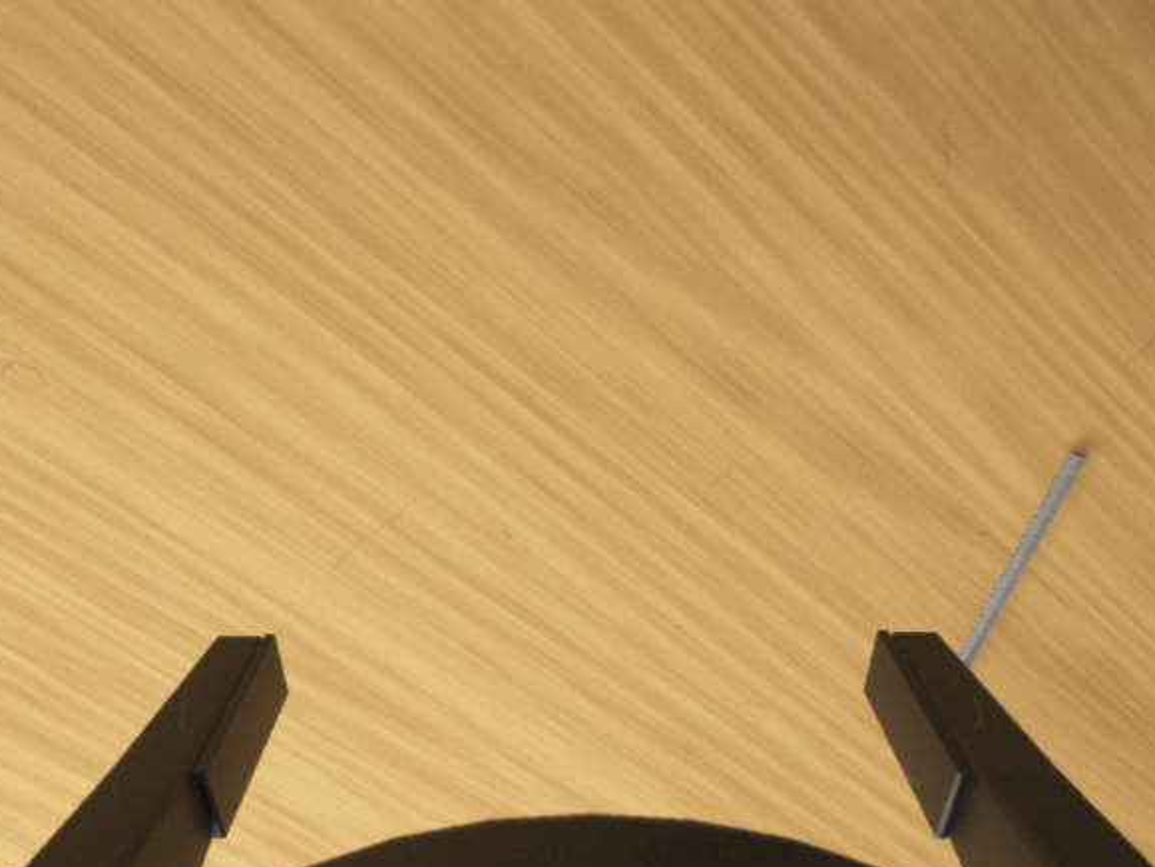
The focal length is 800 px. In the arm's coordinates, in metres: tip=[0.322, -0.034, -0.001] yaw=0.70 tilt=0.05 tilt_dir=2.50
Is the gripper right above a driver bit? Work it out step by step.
Driver bit: at (1022, 555)
Where the gripper would land: (571, 455)
Offset right in the image ≈ 0.108 m
Offset up in the image ≈ -0.024 m
Image right, in the arm's axes = (cos(yaw), sin(yaw)) = (cos(0.70), sin(0.70)) = (0.765, 0.644)
Image up, in the arm's axes = (-sin(yaw), cos(yaw)) = (-0.644, 0.765)
Move = offset right · image right + offset up · image up = 0.108 · (0.765, 0.644) + (-0.024) · (-0.644, 0.765) = (0.098, 0.051) m
Target = tip + move = (0.322, -0.034) + (0.098, 0.051) = (0.420, 0.017) m
Length of the move = √(0.098² + 0.051²) = 0.110 m
Lined up (within 0.02 m)? 0.110 ≥ 0.02, so no
